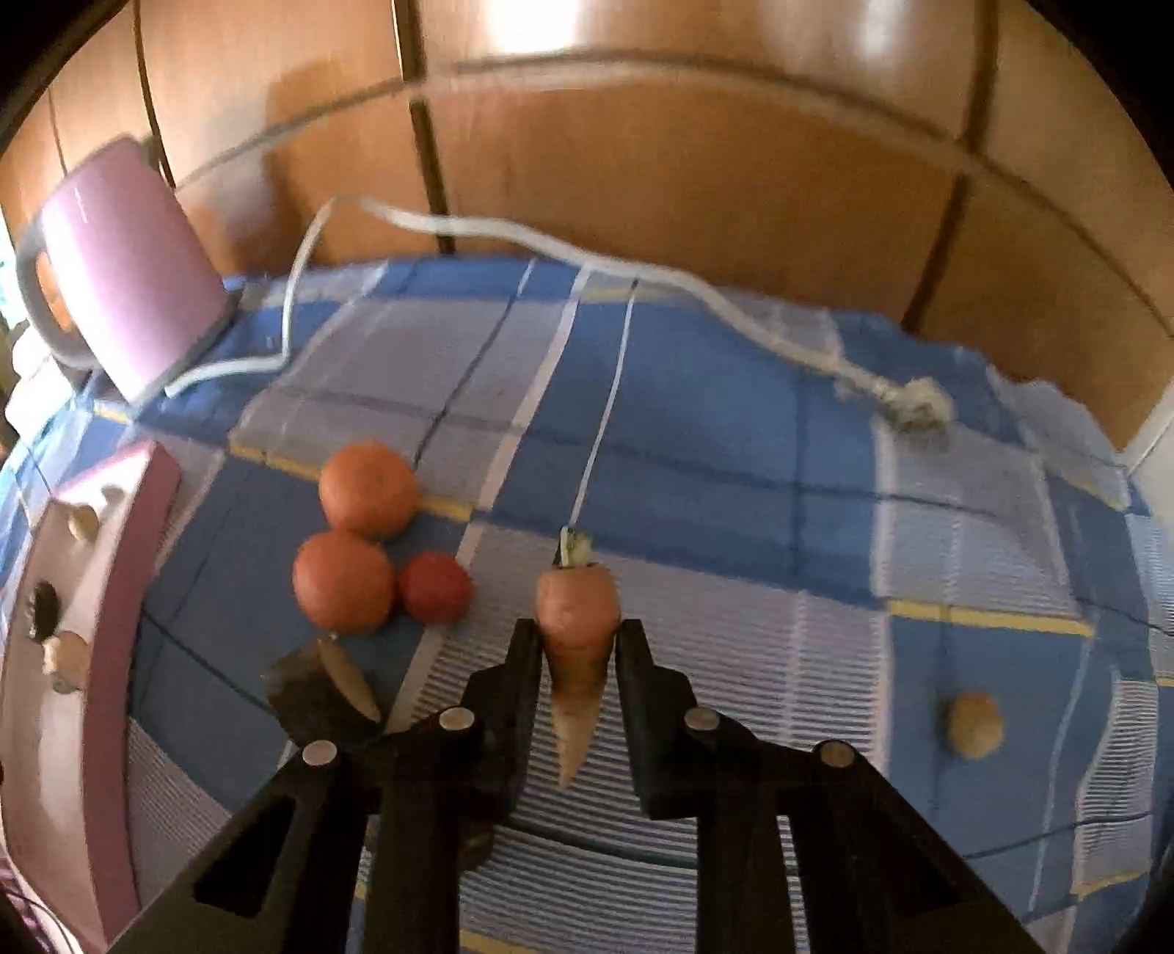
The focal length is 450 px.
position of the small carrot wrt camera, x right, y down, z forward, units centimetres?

(0.0, 2.9, 10.6)

